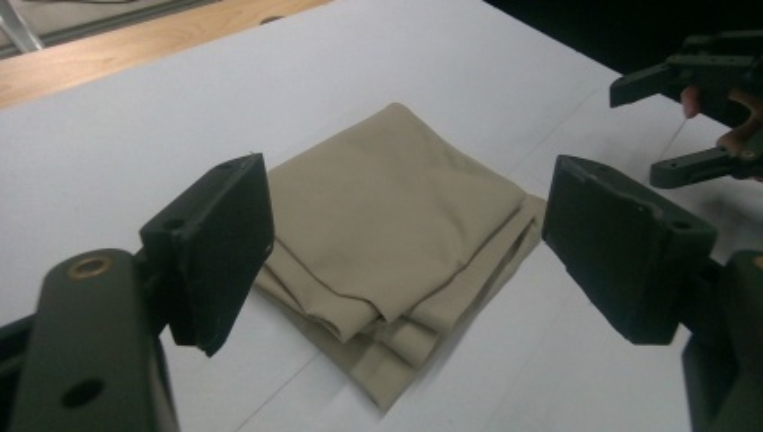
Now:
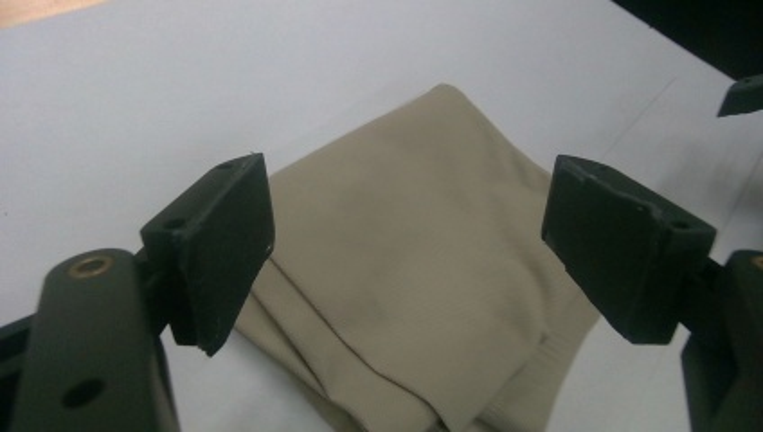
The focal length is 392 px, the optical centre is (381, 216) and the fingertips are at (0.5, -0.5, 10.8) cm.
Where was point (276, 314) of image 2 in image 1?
[272, 267]
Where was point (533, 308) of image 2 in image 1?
[455, 247]
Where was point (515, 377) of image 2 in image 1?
[437, 291]
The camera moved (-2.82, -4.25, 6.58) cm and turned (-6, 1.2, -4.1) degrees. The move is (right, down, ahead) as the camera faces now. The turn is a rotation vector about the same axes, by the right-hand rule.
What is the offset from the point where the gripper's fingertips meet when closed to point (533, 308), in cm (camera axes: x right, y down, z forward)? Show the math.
Match in image 1: (455, 247)
Lens distortion: small
Corrected for the turn = (455, 247) rotated by (6, -1.2, 4.1) degrees = (445, 211)
Disparity in y = 211 - 308 = -97 px
Pixels from centre = 211 - 216 = -5 px
Depth = (focal length * move down - pixels from centre * move ahead) / disparity = (392 * (-4.25) - (-5) * 6.58) / (-97) = (-1666 - (-32.9)) / (-97) = -1633.1 / (-97) = 16.8 cm
Right of the camera = (x - centre x) * depth / focal length = (533 - 381) * 16.8 / 392 = 6.5 cm
Down from the camera = (y - centre y) * depth / focal length = (308 - 216) * 16.8 / 392 = 3.9 cm
From the fingertips = (right, down, depth) - fingertips = (6.5, 3.9, 16.8) - (0.5, -0.5, 10.8) = (6.0, 4.4, 6.0) cm
Would closing now pinch that exact spot? no
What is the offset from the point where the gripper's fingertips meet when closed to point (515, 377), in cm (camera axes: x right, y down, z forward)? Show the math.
Match in image 1: (437, 291)
Lens distortion: small
Corrected for the turn = (437, 291) rotated by (6, -1.2, 4.1) degrees = (424, 252)
Disparity in y = 252 - 377 = -125 px
Pixels from centre = 252 - 216 = 36 px
Depth = (focal length * move down - pixels from centre * move ahead) / disparity = (392 * (-4.25) - 36 * 6.58) / (-125) = (-1666 - 236.88) / (-125) = -1902.88 / (-125) = 15.2 cm
Right of the camera = (x - centre x) * depth / focal length = (515 - 381) * 15.2 / 392 = 5.2 cm
Down from the camera = (y - centre y) * depth / focal length = (377 - 216) * 15.2 / 392 = 6.2 cm
From the fingertips = (right, down, depth) - fingertips = (5.2, 6.2, 15.2) - (0.5, -0.5, 10.8) = (4.7, 6.7, 4.4) cm
Would closing now pinch that exact spot? no
